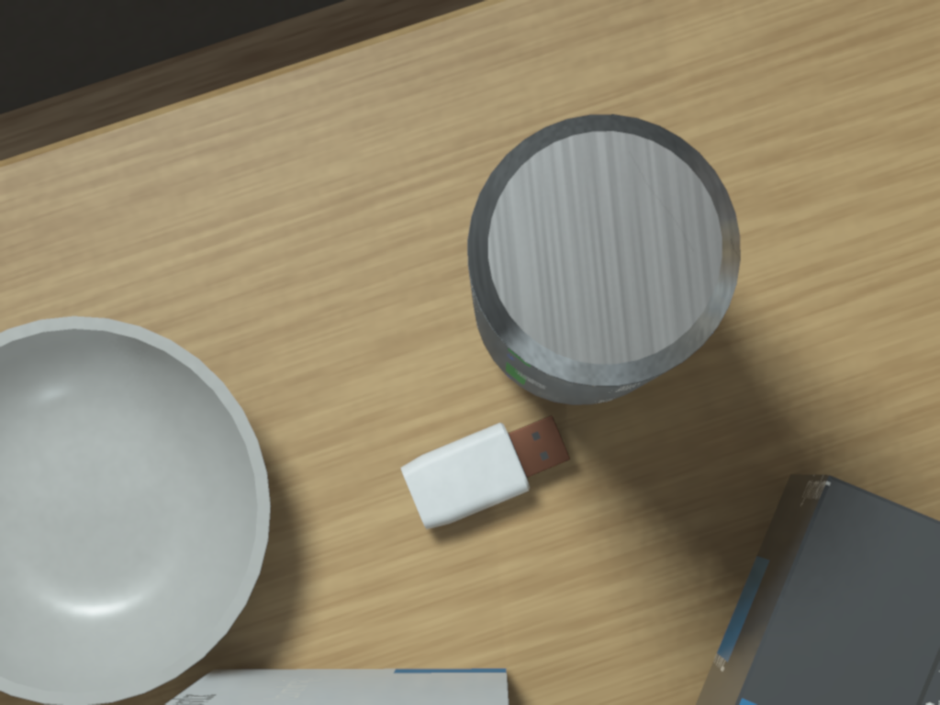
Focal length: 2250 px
(1) Compute the depth of the plug @ x=481, y=470 in camera coordinates. Report lengths in meters.
Solution: 0.554 m
(2) What is the distance between the plug @ x=481, y=470 and the can @ x=600, y=257, measured point to point (meters)?
Solution: 0.133 m
(3) What's the distance to pixel x=306, y=496 from the camera position (meters)?
Solution: 0.564 m
(4) Does the camera see the can @ x=600, y=257 at a greater distance than the bowl @ x=118, y=510? True or false?
Solution: false
(5) Pixel x=46, y=548 is how far from the camera (meters)?
Solution: 0.560 m
